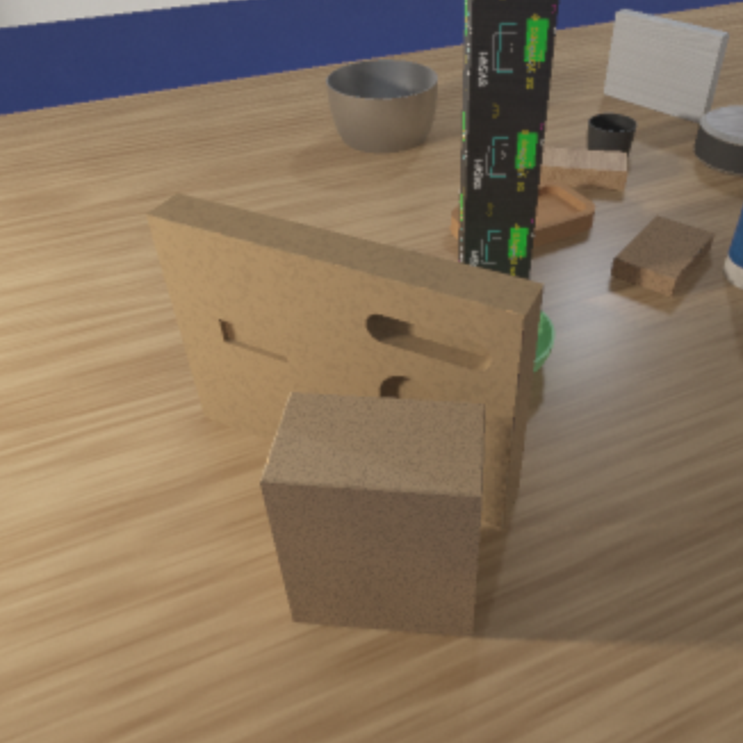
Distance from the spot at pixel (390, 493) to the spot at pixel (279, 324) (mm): 118
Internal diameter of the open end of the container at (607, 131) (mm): 42
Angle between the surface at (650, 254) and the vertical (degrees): 90
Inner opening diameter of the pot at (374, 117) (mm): 103
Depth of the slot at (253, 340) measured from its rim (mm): 4
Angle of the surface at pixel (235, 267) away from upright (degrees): 0
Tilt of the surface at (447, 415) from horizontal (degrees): 0
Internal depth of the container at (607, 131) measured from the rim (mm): 27
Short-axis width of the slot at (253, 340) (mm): 15
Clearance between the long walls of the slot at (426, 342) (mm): 15
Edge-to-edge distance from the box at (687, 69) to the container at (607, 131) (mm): 99
